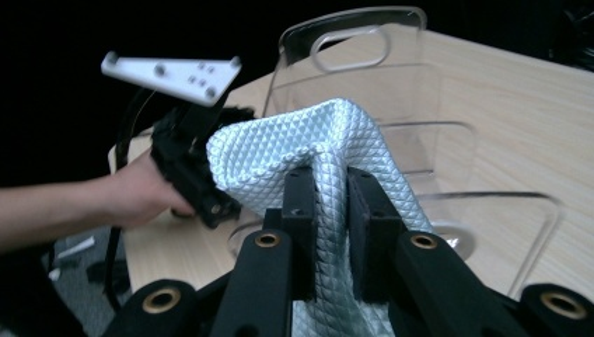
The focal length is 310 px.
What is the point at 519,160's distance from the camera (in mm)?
316

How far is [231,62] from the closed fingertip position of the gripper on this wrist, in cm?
16.7

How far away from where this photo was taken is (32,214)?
270 mm

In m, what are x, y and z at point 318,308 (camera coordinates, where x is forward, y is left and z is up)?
(0.081, -0.006, -0.037)

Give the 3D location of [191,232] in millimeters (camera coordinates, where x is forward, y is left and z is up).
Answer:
(328, 114, -69)

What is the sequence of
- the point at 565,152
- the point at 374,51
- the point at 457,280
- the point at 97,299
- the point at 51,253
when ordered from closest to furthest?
the point at 457,280
the point at 565,152
the point at 374,51
the point at 97,299
the point at 51,253

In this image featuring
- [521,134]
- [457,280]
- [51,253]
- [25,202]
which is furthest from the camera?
[51,253]

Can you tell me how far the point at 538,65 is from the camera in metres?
0.434

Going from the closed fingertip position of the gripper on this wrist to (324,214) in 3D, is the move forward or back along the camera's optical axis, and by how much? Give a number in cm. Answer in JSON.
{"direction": "back", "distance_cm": 2.3}

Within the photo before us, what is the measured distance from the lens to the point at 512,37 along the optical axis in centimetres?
139.3

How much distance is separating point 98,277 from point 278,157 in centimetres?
122.5

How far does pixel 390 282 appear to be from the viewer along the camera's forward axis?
74mm

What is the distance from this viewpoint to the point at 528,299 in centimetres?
5.4

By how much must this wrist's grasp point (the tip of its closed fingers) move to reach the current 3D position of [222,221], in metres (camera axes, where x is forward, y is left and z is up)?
(0.110, 0.063, -0.032)

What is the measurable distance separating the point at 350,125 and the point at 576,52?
1.936m

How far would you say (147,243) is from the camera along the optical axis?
0.329 m

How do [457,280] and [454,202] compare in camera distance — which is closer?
[457,280]

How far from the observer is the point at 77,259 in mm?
1167

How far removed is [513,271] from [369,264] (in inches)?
9.07

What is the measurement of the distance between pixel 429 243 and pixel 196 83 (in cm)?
18.5

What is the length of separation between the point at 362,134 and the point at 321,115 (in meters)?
0.016

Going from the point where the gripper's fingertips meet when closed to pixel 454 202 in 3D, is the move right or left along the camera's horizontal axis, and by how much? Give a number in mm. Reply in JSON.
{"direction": "right", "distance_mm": 144}

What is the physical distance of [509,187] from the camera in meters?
0.295

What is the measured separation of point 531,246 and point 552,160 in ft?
0.376

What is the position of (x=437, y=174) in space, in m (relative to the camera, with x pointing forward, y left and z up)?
(0.322, -0.150, -0.007)

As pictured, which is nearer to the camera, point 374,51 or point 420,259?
point 420,259

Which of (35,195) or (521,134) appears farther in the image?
(521,134)
